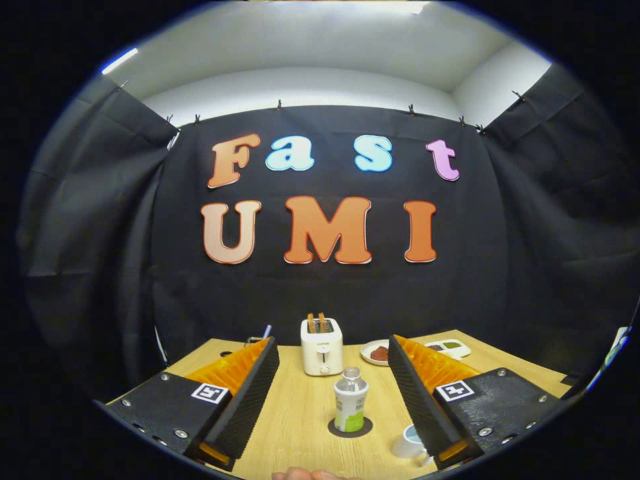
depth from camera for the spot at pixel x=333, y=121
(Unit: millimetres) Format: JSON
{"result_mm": 968}
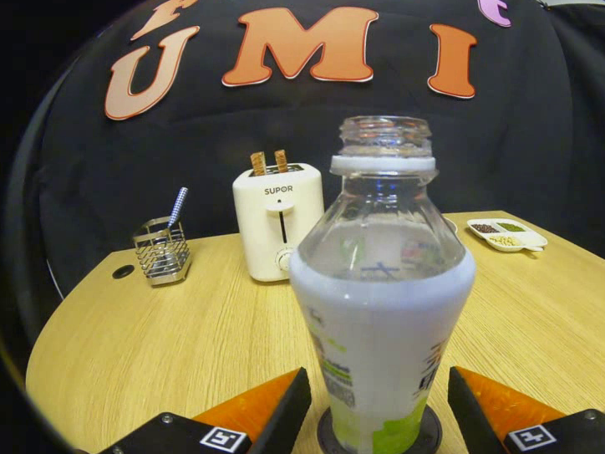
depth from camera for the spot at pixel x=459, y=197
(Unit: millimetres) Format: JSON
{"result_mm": 652}
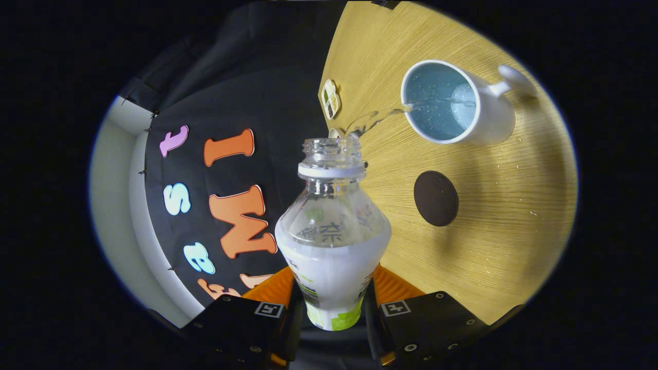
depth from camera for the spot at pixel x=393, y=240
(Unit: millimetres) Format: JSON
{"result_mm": 457}
